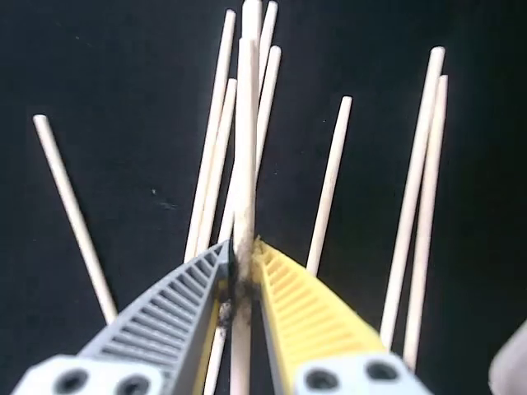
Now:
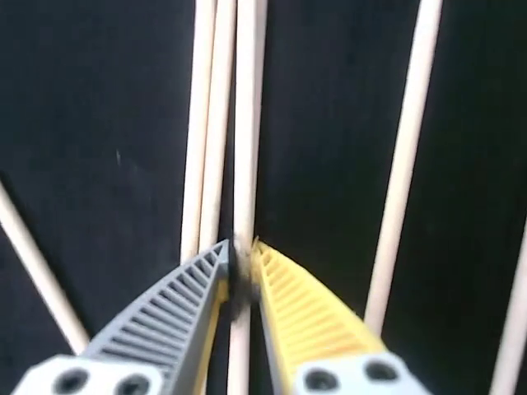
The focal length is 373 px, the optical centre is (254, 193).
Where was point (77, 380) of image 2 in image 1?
on the gripper
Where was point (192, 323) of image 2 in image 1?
on the gripper
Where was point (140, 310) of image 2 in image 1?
on the gripper
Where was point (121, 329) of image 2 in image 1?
on the gripper
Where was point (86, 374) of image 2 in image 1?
on the gripper
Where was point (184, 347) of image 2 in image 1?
on the gripper
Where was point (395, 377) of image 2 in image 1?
on the gripper
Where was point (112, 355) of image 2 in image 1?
on the gripper
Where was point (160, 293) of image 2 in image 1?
on the gripper
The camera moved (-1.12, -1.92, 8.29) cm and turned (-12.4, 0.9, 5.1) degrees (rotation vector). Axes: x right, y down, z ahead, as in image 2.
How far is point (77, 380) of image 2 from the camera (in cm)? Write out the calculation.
Same point in image 1: it moves with the camera, so can't triangulate
Estimated depth ≈ 7.2 cm
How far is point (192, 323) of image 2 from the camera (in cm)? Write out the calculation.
Same point in image 1: it moves with the camera, so can't triangulate
Estimated depth ≈ 9.3 cm
